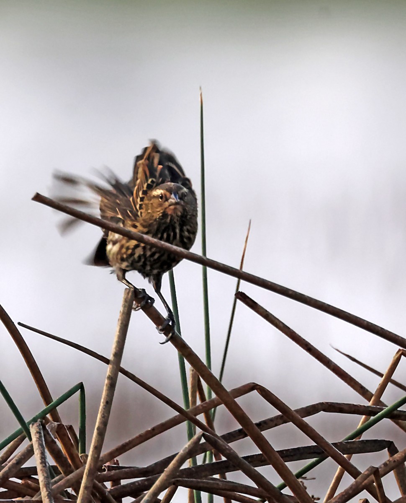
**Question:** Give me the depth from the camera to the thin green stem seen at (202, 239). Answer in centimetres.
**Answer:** ~63.6 centimeters

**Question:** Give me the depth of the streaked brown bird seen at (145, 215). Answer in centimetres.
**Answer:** ~77.4 centimeters

